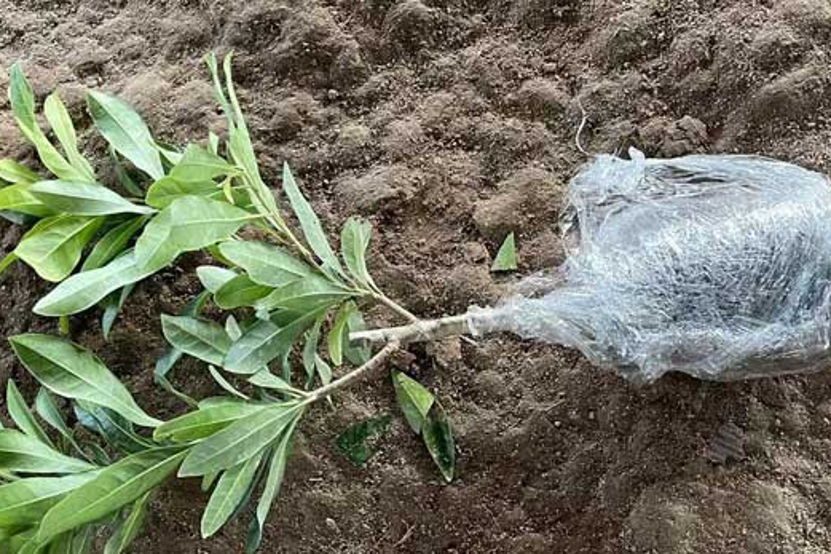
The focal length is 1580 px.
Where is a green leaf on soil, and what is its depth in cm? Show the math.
Pixel: (77, 374)
Opposite edges: (11, 337), (158, 423)
Span in pixels = sqrt((158 - 11)^2 + (423 - 337)^2) = 170 px
Real span: about 11.3 cm
Distance = focal length * real span / span in pixels = 1580 * 11.3 / 170 = 105.0 cm
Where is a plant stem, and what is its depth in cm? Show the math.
Pixel: (413, 331)
Opposite edges: (350, 339), (466, 324)
Span in pixels = sqrt((466 - 350)^2 + (339 - 324)^2) = 117 px
Real span: about 8.2 cm
Distance = focal length * real span / span in pixels = 1580 * 8.2 / 117 = 110.7 cm
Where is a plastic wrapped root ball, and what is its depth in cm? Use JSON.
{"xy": [696, 272], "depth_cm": 104.7}
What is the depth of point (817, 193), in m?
1.060
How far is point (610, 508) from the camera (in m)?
1.116
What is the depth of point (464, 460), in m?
1.134
